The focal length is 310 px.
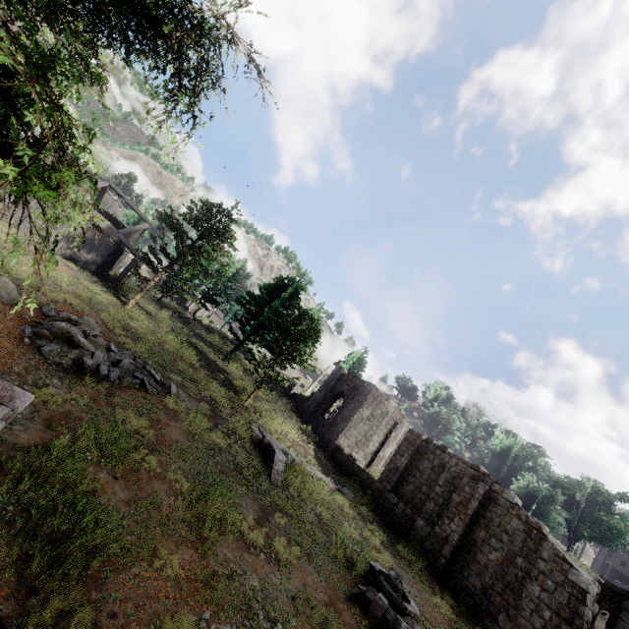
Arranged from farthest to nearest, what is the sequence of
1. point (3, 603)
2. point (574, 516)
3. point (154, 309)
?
1. point (574, 516)
2. point (154, 309)
3. point (3, 603)

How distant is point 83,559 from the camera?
5613 mm

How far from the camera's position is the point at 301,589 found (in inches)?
358

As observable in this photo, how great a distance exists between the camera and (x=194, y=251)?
2242 centimetres

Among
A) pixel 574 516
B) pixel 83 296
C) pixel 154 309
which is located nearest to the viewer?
pixel 83 296

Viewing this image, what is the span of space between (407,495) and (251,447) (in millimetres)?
11264

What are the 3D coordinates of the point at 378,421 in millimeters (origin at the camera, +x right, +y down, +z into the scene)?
(5770, 9557, 28188)

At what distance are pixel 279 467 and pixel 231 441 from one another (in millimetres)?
2748

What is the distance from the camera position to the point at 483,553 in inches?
610

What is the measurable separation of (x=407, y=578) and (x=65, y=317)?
58.8 ft

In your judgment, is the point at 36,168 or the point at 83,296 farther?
the point at 83,296

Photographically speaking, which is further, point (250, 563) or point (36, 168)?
point (250, 563)

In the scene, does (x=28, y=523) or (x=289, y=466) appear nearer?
(x=28, y=523)

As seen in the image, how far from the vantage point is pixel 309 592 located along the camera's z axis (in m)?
9.20

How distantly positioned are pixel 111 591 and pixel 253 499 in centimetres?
659

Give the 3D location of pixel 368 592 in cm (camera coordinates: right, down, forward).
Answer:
(171, 884, 1002)

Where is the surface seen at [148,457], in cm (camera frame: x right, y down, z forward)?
(-490, 423, 930)

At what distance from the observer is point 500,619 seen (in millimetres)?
13609

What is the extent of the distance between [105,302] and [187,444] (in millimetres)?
12557

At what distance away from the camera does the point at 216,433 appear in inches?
544

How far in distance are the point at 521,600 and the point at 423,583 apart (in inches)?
160

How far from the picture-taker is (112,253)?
89.4 feet

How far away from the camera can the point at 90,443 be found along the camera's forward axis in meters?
7.86
